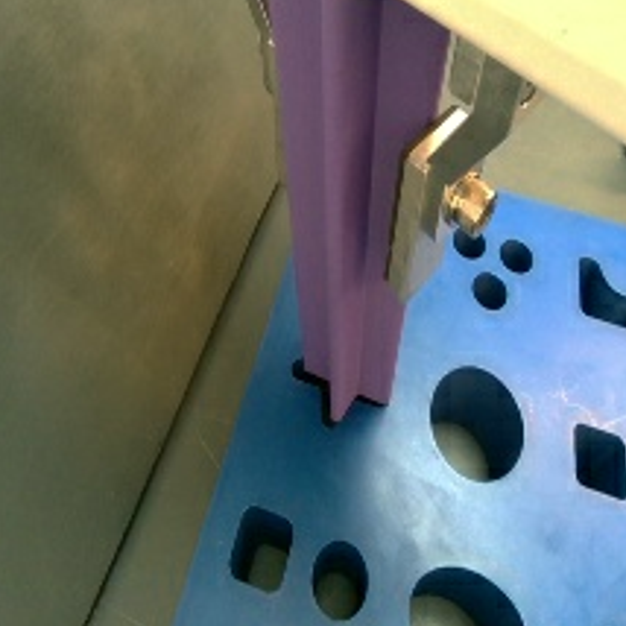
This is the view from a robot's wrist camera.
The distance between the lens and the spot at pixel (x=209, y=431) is 27 cm.
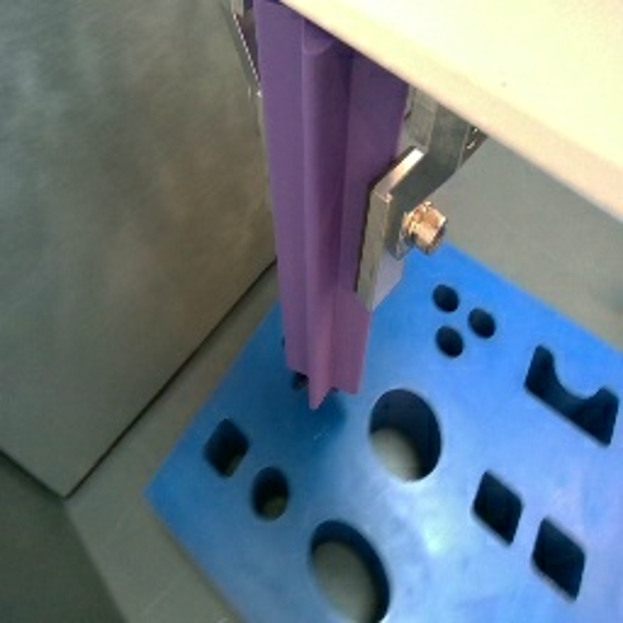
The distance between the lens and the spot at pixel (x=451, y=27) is 7 cm.
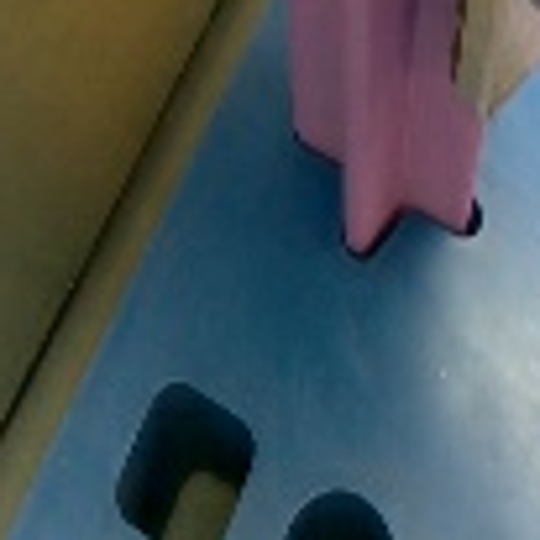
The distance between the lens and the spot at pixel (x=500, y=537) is 15 cm.
